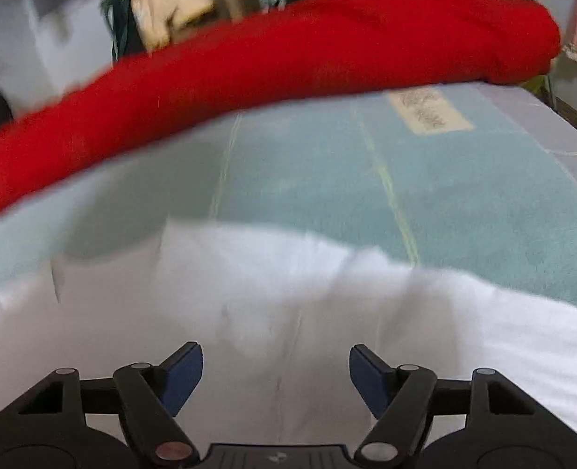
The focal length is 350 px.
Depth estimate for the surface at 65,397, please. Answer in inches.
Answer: About 2.5 inches.
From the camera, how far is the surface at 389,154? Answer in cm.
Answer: About 32.3 centimeters.
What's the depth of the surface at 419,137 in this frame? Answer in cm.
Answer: About 33.9 centimeters.
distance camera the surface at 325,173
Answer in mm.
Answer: About 318 millimeters.
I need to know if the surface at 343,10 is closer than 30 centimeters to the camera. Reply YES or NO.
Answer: NO.
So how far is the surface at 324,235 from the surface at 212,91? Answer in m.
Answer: About 0.302 meters.
